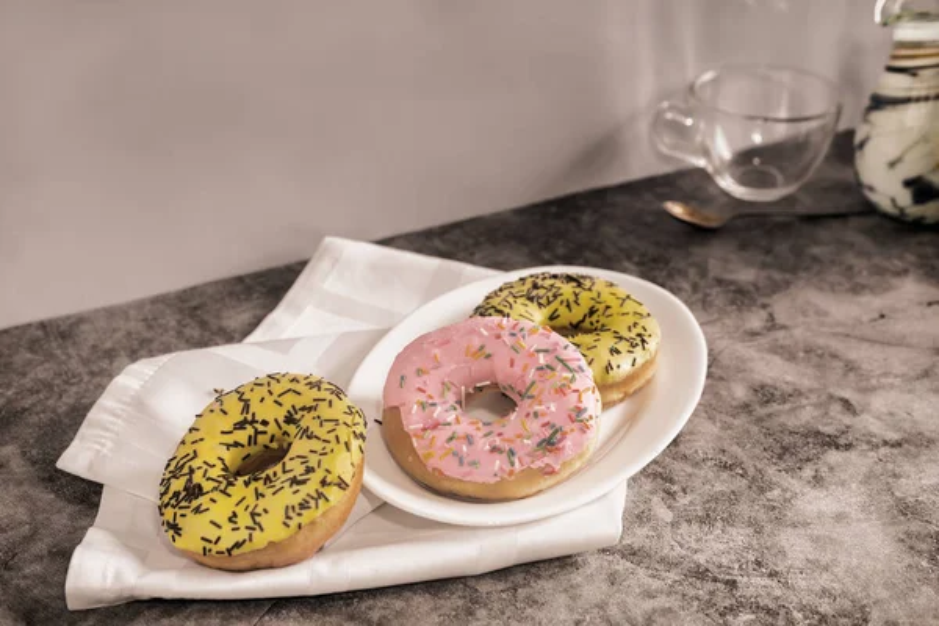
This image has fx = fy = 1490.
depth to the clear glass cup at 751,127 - 32.6 inches
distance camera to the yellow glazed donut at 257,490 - 23.1 inches
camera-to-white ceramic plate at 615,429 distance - 25.9 inches
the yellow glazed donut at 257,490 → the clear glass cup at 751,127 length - 15.0 inches
